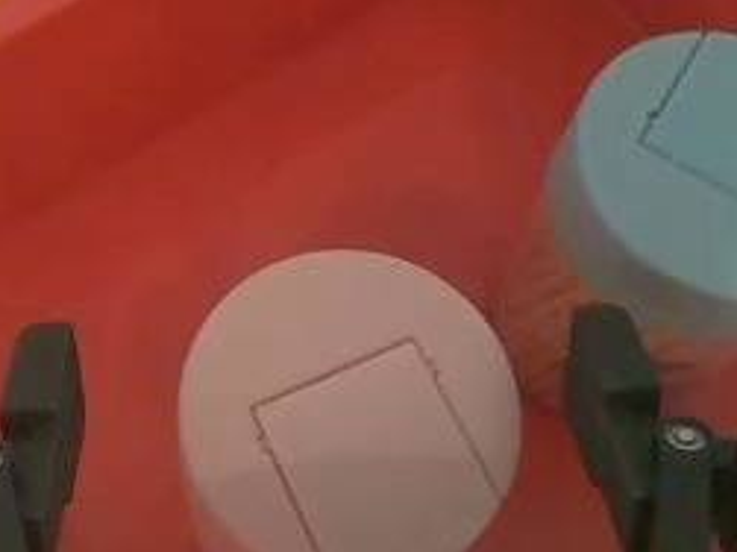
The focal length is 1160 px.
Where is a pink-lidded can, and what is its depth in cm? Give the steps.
Position in the image: (347, 415)
Endpoints: (180, 422), (520, 415)
Apparent size = √((520 − 180)² + (422 − 415)²) = 340 px
Actual size ≈ 4.8 cm
Distance = focal length × actual size ÷ apparent size = 1160 × 4.8 ÷ 340 = 16.4 cm
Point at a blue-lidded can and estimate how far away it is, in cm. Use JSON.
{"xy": [712, 162], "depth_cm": 18.4}
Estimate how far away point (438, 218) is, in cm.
26.6
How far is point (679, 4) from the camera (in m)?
0.27
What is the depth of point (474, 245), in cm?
26.3
